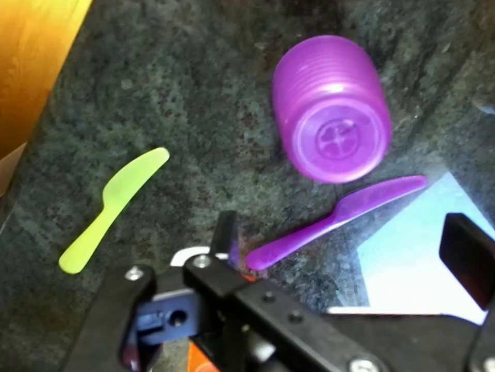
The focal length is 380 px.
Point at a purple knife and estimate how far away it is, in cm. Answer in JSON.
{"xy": [345, 211], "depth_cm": 31.8}
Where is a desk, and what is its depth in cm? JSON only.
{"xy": [193, 93], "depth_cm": 27.5}
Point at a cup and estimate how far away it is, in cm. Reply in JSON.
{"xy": [331, 110], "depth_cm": 19.0}
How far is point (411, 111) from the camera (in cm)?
27.5
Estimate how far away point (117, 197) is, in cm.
32.4
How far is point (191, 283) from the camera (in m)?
0.109
